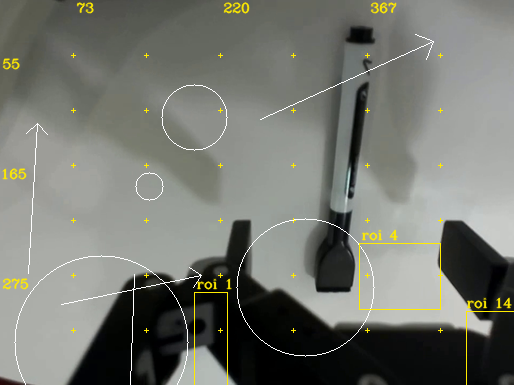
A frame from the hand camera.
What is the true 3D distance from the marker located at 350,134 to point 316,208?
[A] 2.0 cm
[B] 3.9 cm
B
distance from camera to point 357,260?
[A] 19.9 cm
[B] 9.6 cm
A
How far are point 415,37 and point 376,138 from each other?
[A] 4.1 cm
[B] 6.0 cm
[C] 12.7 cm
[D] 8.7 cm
A
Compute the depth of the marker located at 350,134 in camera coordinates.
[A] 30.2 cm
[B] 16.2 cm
B
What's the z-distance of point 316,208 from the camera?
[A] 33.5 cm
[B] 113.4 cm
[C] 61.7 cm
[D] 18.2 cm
D
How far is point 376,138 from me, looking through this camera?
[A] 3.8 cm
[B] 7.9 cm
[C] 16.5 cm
C
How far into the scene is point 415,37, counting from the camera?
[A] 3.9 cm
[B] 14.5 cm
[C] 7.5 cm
B
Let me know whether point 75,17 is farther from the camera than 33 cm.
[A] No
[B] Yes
A
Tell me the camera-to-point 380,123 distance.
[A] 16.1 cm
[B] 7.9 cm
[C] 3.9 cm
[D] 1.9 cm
A
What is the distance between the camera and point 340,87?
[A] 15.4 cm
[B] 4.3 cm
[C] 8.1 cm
A
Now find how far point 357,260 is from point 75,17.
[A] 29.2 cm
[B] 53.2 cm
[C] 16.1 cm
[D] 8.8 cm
C
